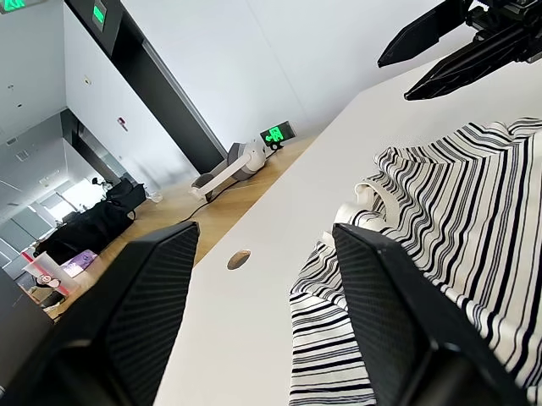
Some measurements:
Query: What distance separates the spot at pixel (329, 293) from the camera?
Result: Looks like 10.4 in.
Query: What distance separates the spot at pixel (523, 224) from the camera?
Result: Looks like 8.5 in.
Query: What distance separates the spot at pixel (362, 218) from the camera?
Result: Looks like 11.8 in.
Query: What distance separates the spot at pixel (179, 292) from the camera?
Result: Looks like 3.3 in.
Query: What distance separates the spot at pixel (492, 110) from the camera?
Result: Looks like 14.7 in.
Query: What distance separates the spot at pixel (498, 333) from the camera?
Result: Looks like 6.6 in.
